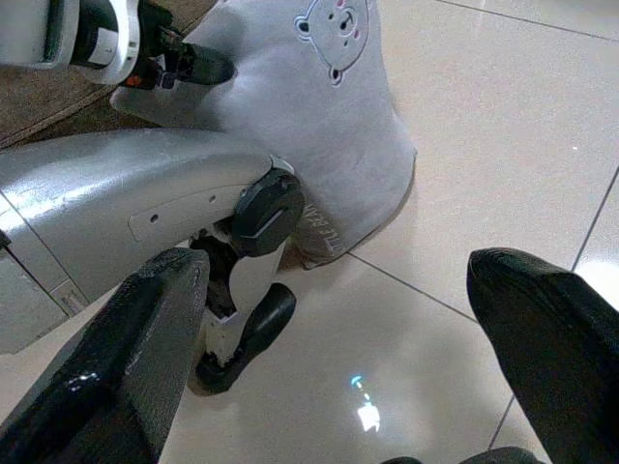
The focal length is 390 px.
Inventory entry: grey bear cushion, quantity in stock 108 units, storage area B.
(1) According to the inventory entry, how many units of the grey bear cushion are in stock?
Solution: 108 units
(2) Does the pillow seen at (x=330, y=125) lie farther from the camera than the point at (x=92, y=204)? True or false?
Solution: True.
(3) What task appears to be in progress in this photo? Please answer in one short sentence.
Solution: A robot arm appears to be handling a grey cushion near the floor.
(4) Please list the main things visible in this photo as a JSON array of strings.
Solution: ["grey cushion with a bear face", "silver and black robot arm", "black gripper fingers", "glossy tiled floor", "brown surface"]
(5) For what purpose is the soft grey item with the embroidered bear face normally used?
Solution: Resting or supporting the body
